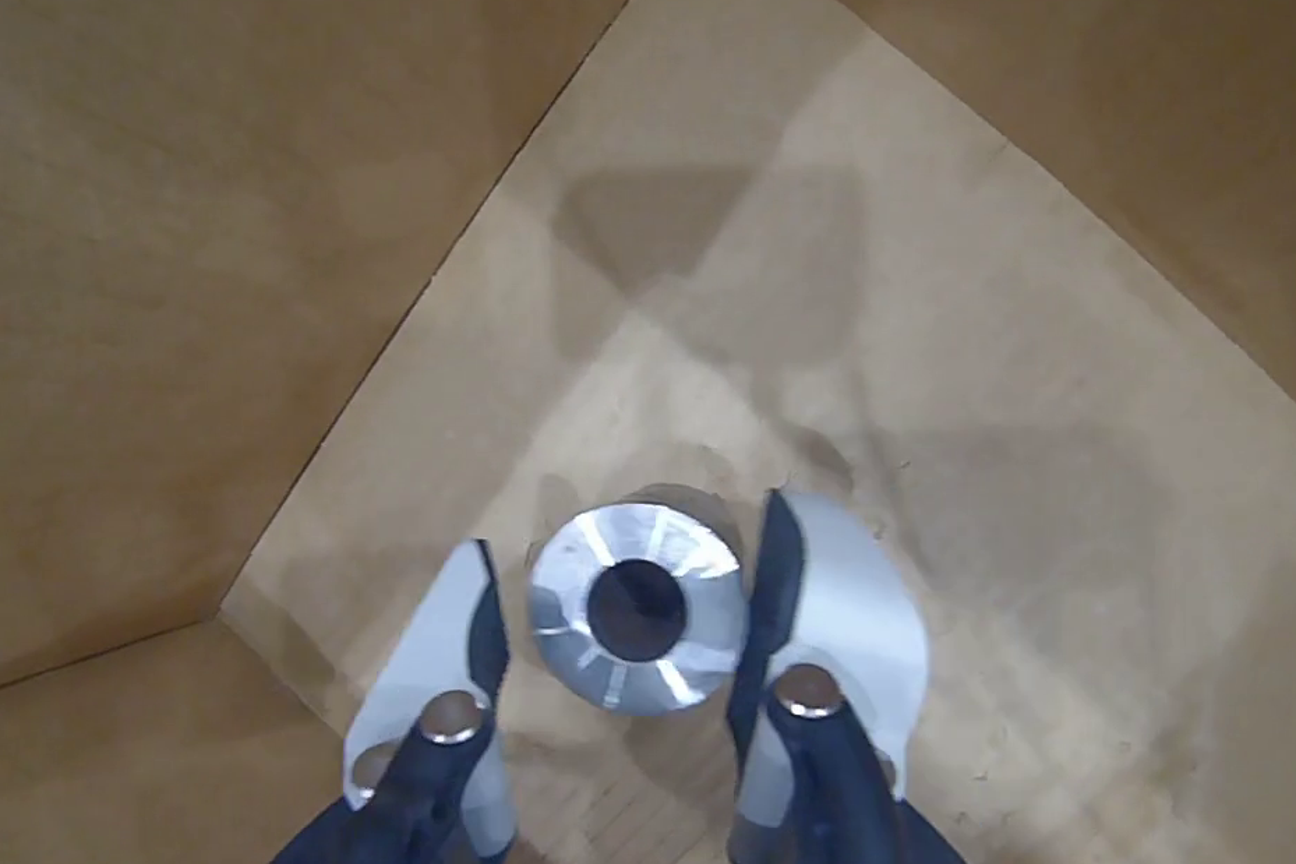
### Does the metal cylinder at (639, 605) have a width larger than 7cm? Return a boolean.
False

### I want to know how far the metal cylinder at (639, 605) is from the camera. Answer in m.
0.12

